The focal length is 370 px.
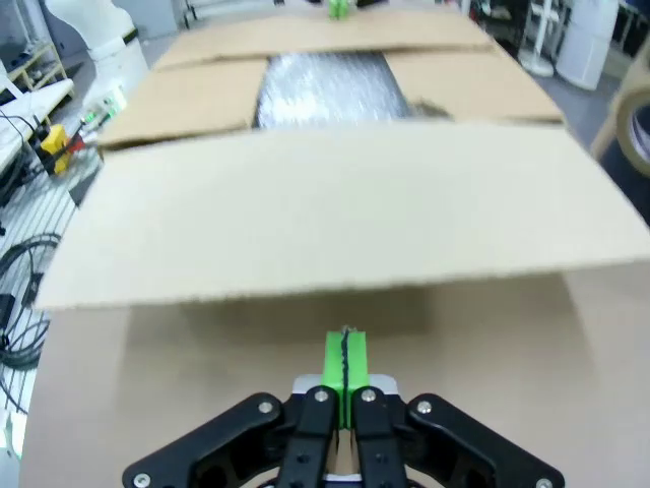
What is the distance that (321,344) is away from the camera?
0.801 feet

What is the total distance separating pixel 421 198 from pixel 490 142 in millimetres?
77

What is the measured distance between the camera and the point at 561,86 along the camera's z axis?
222.4 cm

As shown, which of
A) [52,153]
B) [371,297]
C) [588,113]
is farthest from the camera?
[588,113]

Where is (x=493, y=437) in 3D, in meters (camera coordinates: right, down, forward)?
(0.048, 0.053, 0.087)

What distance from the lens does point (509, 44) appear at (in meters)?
2.318

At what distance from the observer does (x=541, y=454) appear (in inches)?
7.15

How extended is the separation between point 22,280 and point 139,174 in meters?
0.492

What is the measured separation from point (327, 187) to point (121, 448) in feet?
0.726

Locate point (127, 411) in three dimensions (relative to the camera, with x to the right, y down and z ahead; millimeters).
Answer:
(-141, 113, 215)

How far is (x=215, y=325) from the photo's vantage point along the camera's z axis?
255 millimetres

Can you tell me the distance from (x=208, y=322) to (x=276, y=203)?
0.426ft

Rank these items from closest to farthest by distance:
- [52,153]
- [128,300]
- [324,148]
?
[128,300] → [324,148] → [52,153]

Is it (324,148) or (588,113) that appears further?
(588,113)

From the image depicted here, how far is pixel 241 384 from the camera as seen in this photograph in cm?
22.8

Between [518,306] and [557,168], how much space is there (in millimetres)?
114

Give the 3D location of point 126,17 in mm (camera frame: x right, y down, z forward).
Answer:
(-405, -478, 549)

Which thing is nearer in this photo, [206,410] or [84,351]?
[206,410]

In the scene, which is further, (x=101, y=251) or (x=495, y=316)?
(x=495, y=316)

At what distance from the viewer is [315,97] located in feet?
0.855

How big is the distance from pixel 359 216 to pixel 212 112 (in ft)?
0.481

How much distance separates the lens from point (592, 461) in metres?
0.170

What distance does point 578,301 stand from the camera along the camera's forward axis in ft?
0.808
